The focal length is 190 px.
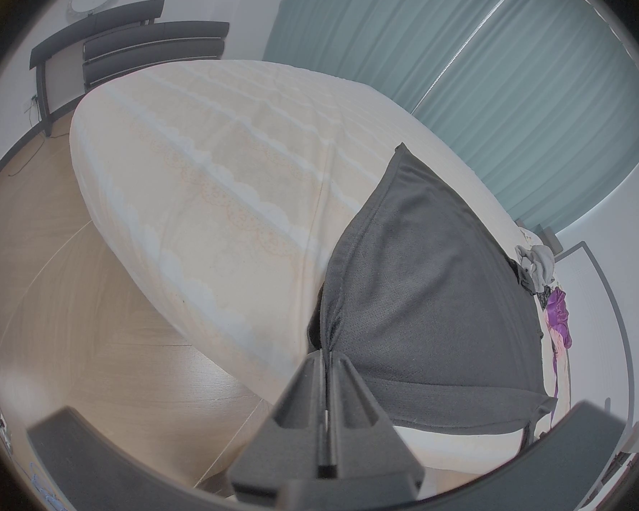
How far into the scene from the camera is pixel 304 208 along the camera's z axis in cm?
15.3

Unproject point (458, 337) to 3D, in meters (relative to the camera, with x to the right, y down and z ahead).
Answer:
(0.137, 0.081, 0.146)

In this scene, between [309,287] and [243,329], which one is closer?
[243,329]

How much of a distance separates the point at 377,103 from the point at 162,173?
2.634 ft

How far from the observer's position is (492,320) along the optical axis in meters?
0.18

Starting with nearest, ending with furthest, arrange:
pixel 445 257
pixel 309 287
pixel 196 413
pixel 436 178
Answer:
1. pixel 309 287
2. pixel 445 257
3. pixel 436 178
4. pixel 196 413

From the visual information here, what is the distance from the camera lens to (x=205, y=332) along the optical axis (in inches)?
3.98

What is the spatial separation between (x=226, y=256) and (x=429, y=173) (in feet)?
1.19

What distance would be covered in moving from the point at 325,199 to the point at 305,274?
0.08m

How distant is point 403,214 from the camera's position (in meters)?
0.20

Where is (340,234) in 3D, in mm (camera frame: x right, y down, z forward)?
(18, -17, 155)

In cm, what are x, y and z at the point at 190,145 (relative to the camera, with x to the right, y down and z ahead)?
(-12.0, -10.2, 13.7)

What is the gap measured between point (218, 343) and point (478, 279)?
1.009 ft

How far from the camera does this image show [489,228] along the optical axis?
38.8 cm

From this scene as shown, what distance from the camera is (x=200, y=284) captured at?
10.1 centimetres

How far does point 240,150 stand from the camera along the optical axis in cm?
15.8

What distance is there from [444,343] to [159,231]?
242mm

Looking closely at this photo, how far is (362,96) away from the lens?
0.55 metres

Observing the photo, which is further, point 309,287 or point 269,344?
point 309,287

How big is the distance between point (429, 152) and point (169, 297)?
0.66m

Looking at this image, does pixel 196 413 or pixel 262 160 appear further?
pixel 196 413

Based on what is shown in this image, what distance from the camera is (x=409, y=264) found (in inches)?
6.54

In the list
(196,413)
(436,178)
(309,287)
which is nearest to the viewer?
(309,287)
